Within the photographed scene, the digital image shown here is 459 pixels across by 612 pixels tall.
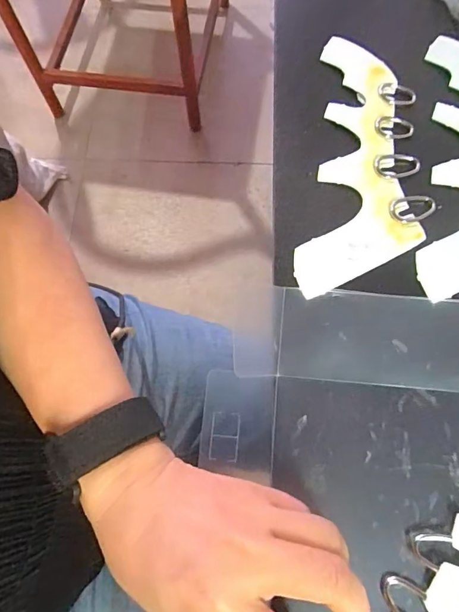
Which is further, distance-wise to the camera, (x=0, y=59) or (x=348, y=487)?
(x=0, y=59)

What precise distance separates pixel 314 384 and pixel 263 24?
1527 mm

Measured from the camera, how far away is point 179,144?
1.21m

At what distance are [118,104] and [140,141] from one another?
110 millimetres

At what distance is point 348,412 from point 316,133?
20.9 centimetres

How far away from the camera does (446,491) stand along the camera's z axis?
24.7 centimetres

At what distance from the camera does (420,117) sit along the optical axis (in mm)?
333

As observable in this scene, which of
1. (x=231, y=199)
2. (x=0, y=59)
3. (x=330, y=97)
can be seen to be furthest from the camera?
(x=0, y=59)

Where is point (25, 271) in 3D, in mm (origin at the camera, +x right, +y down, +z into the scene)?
(-111, -19, 236)

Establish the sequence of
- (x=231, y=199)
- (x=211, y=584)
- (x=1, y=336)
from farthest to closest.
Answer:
1. (x=231, y=199)
2. (x=1, y=336)
3. (x=211, y=584)

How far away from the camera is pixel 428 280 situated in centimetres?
28.9

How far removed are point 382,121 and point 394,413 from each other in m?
0.22

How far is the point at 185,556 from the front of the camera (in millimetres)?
189

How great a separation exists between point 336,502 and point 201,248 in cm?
92.4

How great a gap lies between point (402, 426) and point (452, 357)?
5.4 centimetres

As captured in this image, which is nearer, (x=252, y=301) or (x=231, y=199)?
(x=252, y=301)

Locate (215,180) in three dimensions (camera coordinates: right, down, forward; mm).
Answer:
(-39, -346, 1198)

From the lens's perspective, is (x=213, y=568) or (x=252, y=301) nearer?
(x=213, y=568)

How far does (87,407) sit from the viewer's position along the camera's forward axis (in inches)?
8.67

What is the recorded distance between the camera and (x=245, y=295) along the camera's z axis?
106.3cm

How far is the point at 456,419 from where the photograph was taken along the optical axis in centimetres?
26.1

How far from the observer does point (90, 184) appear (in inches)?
46.73

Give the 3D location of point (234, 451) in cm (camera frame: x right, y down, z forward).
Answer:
(0.3, 8.7, 25.7)
